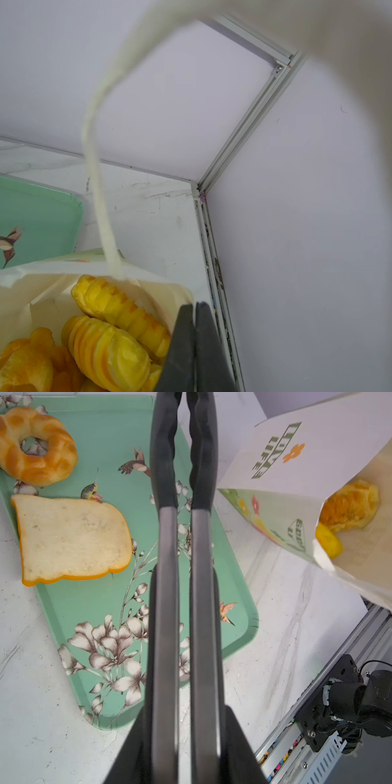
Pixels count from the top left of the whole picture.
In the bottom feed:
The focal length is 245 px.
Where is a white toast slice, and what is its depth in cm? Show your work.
Position in the image: (71, 539)
Opposite edges: (70, 498), (79, 579)
Size in pixels = √((79 − 70)² + (579 − 498)²) = 81 px
Real size ≈ 10.9 cm
Depth = focal length × real size / size in pixels = 245 × 10.9 / 81 = 33.0 cm
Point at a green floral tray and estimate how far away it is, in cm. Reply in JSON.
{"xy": [91, 417], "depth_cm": 39.9}
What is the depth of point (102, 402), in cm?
40.6
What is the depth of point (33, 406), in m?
0.358
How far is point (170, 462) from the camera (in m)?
0.091
